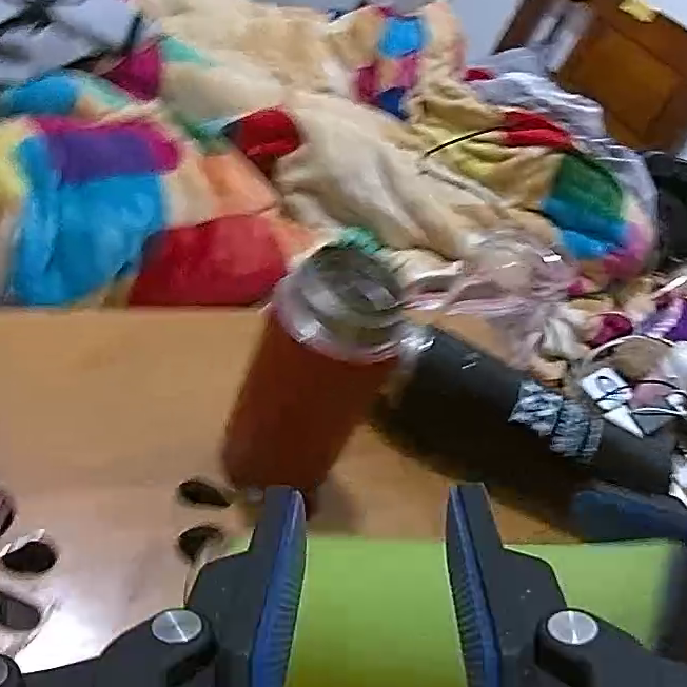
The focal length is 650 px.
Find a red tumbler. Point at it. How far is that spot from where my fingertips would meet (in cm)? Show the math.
Where the fingertips would meet: pixel (381, 511), depth ≈ 13.1 cm
Red tumbler: pixel (331, 342), depth ≈ 26.0 cm
Ahead = object depth - fingertip depth = 26.0 - 13.1 = 12.9 cm
Right of the fingertips ≈ -2.0 cm
Down from the fingertips ≈ -3.5 cm
Distance = √(ahead² + right² + down²) = √(12.9² + (-2.0)² + (-3.5)²) = 13.5 cm
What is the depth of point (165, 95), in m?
0.739
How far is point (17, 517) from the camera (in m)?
0.254
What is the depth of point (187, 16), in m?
1.000
